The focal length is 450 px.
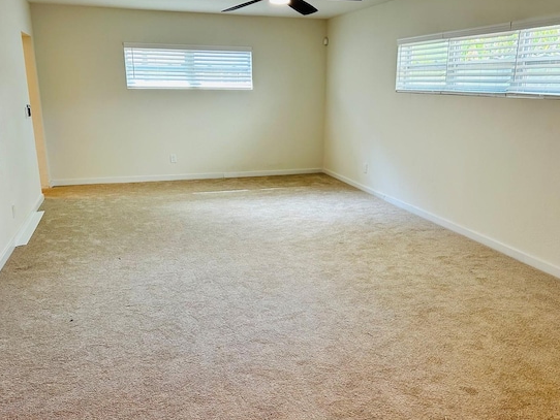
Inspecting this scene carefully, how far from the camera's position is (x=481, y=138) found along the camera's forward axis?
13.3ft

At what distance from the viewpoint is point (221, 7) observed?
19.0 feet

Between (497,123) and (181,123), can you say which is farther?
(181,123)

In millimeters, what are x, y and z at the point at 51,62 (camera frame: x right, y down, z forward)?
(-2993, -1934, 6039)

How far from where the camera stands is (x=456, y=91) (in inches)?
169

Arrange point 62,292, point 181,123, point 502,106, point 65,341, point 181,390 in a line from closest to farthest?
point 181,390 → point 65,341 → point 62,292 → point 502,106 → point 181,123

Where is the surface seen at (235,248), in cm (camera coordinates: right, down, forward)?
(-40, 34, 404)

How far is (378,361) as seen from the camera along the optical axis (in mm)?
2379

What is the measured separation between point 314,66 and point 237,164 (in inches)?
76.7

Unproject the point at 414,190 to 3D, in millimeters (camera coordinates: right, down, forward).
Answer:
(1541, -224, 5101)

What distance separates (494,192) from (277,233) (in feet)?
6.66

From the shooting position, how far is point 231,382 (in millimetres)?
2233

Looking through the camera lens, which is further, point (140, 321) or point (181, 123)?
point (181, 123)

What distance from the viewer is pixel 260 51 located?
266 inches

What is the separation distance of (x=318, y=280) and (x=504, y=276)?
1.44m

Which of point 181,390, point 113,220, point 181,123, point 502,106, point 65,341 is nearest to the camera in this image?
point 181,390

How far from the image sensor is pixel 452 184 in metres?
4.49

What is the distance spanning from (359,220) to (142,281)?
8.03 feet

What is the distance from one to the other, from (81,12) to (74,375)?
523 centimetres

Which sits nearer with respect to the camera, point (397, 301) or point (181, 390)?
point (181, 390)

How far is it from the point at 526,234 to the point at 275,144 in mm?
4288

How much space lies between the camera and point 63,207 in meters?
5.33

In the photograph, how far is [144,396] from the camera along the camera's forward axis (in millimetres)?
2133
